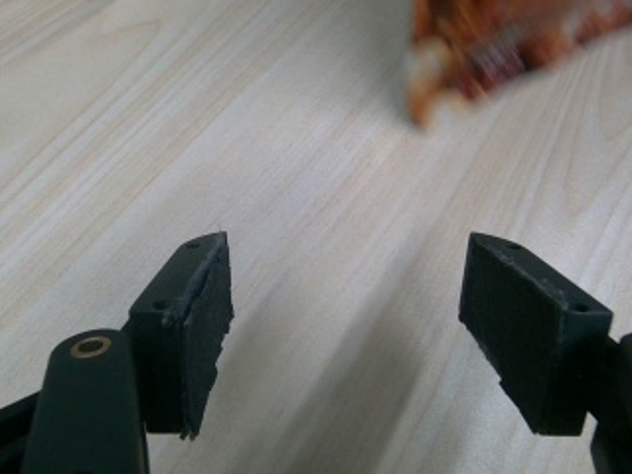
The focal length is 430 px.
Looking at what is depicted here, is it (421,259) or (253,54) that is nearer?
(421,259)

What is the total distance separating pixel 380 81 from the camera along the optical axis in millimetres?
162

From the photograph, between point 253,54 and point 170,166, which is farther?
point 253,54

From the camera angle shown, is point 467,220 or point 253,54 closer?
point 467,220

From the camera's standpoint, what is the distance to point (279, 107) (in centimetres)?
15.4

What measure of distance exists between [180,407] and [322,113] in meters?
0.115

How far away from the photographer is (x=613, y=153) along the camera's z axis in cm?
15.7

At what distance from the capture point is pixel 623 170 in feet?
0.504

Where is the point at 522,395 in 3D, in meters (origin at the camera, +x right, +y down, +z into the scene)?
(0.037, 0.029, 0.078)

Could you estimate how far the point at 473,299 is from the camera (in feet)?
0.312

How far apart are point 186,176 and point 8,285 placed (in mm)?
60

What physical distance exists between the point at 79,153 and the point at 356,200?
3.64 inches

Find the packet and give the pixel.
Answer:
(524,46)

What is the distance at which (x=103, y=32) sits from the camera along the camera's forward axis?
0.532 ft

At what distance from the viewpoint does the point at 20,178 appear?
0.134 meters

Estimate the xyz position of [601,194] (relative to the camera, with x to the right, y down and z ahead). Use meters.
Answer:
(0.099, -0.015, 0.149)

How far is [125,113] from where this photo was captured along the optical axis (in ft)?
0.484

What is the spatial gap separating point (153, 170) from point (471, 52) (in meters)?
0.112
